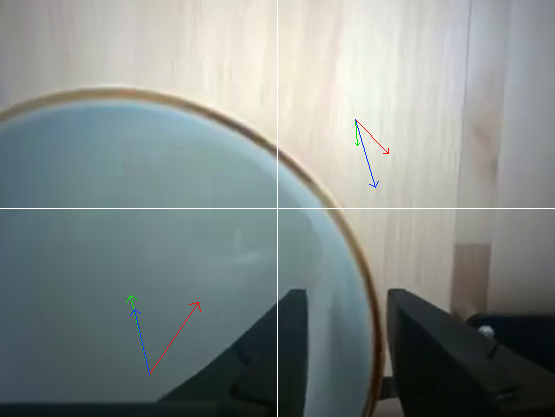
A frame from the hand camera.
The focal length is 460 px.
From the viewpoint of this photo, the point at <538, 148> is 0.235 metres away.
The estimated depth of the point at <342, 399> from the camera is 0.102 metres.
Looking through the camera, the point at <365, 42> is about 0.192 metres away.
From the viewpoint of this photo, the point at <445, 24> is 0.190 metres away.
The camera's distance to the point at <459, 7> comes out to 0.189 metres.
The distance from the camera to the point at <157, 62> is 0.210 metres.
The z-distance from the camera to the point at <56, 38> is 0.220 metres.
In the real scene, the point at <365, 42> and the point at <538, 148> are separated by 0.116 metres, point to point.
